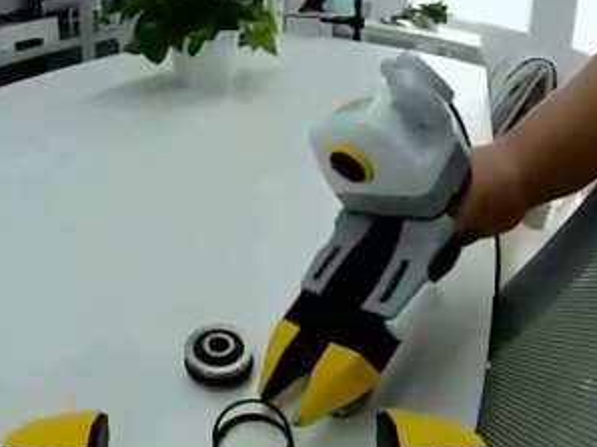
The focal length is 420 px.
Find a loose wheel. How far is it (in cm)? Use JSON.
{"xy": [219, 355], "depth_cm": 24.5}
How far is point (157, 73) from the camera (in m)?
1.026
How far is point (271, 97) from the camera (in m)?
0.825
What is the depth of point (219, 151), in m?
0.573
